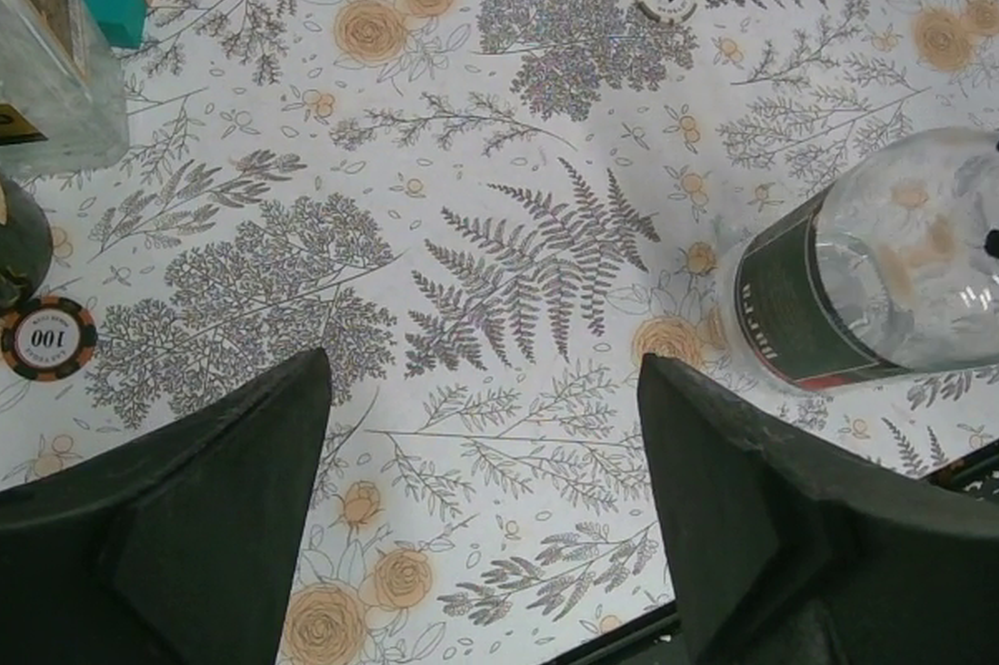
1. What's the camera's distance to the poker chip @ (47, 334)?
32.6 centimeters.
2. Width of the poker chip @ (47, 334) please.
4.1 centimeters.
